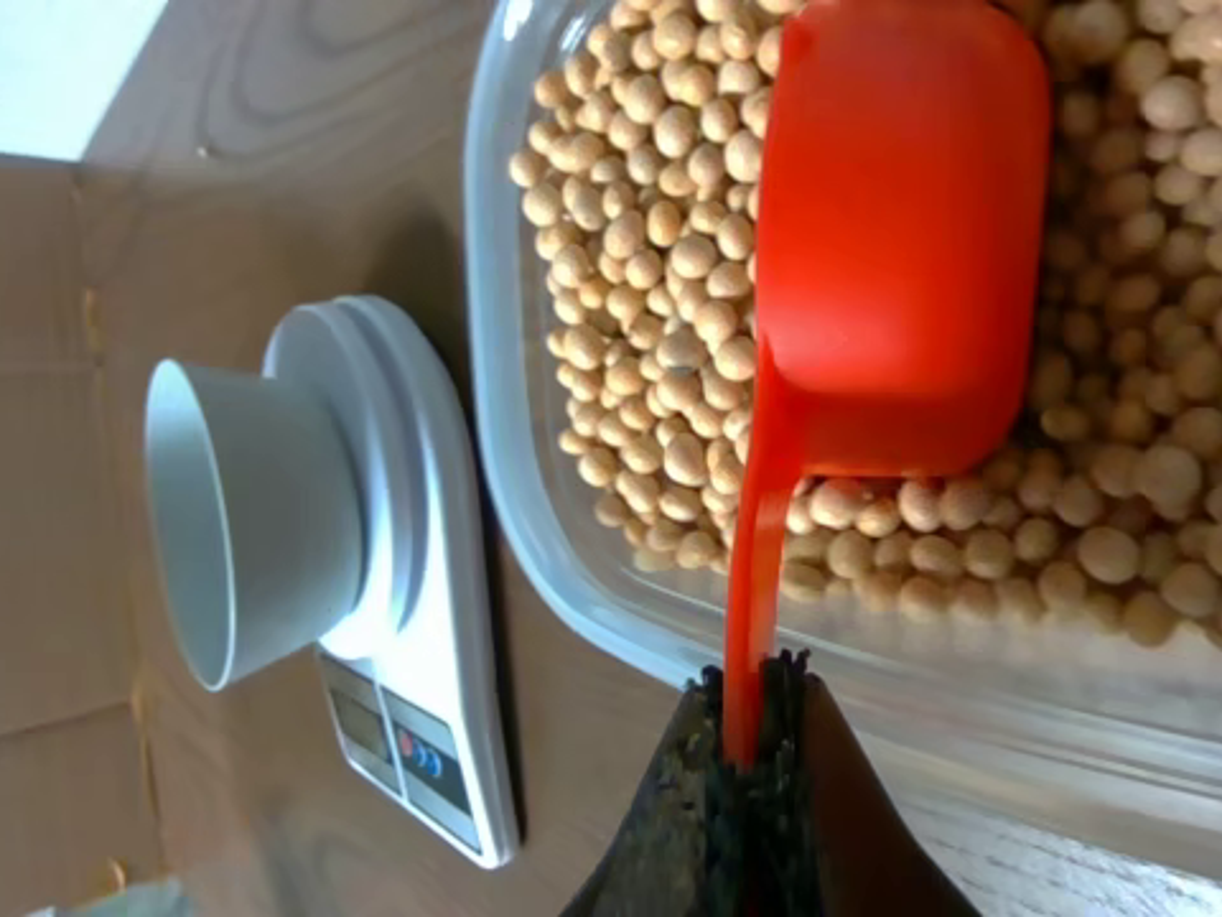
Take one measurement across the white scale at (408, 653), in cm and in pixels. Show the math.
Actual span ~ 21.9 cm
Edges: (347, 299), (449, 840)
Apparent span = sqrt((449 - 347)**2 + (840 - 299)**2) = 551 px
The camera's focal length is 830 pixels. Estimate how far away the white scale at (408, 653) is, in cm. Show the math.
Distance from the camera = focal length * actual span / apparent span = 830 * 21.9 / 551 = 33.0 cm
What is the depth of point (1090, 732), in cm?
15.3
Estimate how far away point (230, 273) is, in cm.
51.5
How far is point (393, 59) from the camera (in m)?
0.32
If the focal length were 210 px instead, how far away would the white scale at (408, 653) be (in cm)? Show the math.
Distance from the camera = focal length * actual span / apparent span = 210 * 21.9 / 551 = 8.3 cm
